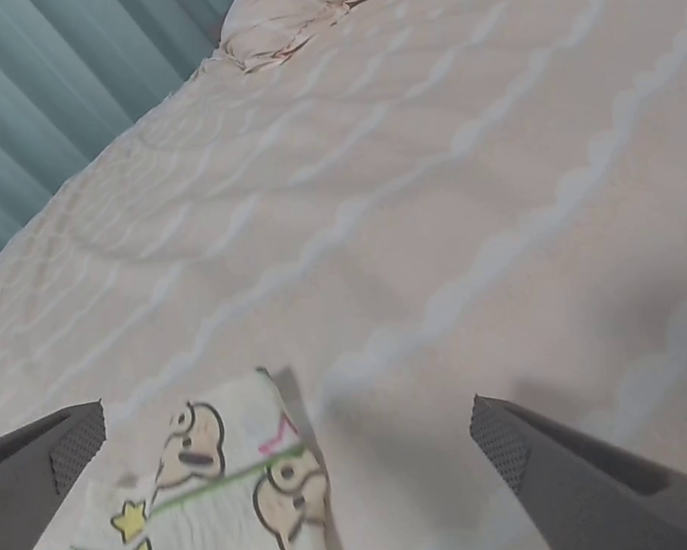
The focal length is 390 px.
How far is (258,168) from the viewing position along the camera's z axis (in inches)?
11.87

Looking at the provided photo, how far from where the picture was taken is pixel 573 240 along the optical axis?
5.86 inches

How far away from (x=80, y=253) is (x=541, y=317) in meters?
0.48

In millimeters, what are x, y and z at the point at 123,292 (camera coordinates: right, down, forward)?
(-181, 19, 293)

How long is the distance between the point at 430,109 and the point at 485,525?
8.99 inches

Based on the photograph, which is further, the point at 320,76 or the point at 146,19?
the point at 146,19

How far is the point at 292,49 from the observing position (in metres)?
0.49

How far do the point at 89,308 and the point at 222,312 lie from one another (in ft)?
0.61

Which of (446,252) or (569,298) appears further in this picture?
(446,252)

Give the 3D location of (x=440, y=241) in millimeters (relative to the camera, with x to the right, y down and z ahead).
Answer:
(45, -14, 179)

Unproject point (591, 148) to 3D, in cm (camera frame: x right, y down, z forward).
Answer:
(12.1, -5.6, 16.7)

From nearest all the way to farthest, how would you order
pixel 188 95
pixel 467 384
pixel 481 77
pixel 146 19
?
pixel 467 384, pixel 481 77, pixel 188 95, pixel 146 19

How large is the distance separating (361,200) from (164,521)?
7.13 inches

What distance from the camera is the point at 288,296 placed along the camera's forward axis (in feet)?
0.66

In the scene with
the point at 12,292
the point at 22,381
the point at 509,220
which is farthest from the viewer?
the point at 12,292

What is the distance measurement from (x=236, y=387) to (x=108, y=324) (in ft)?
0.60

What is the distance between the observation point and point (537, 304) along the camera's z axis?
0.467 feet

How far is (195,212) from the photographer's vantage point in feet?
1.02

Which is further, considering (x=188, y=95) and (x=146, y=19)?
(x=146, y=19)

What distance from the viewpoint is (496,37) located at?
257 mm

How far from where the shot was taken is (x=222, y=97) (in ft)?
1.64

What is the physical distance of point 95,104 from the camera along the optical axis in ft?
3.25

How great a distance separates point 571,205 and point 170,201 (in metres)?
0.34
